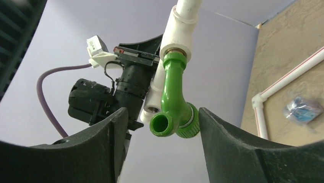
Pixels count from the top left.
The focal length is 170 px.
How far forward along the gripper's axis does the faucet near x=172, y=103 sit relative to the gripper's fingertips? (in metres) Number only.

0.008

